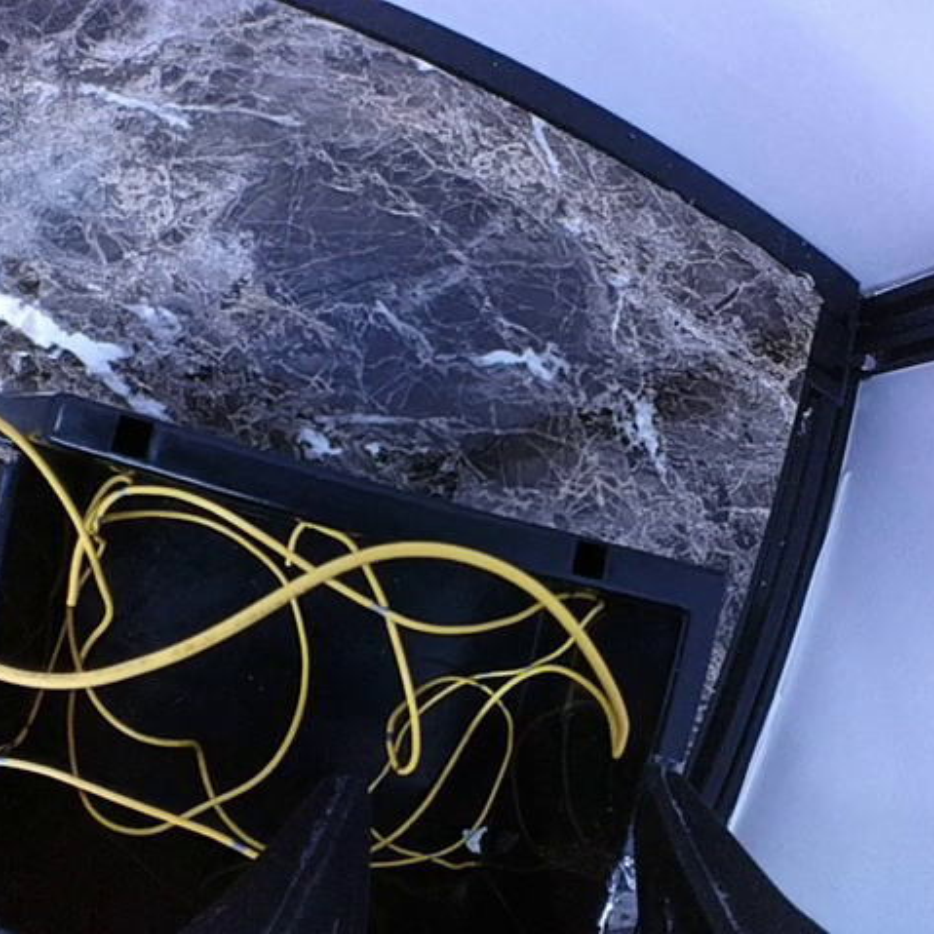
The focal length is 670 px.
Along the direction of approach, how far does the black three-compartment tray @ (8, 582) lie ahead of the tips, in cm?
around 4.2 cm

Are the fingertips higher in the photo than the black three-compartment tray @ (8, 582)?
no

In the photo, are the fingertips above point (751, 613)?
no

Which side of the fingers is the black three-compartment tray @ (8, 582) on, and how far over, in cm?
left 11.8 cm

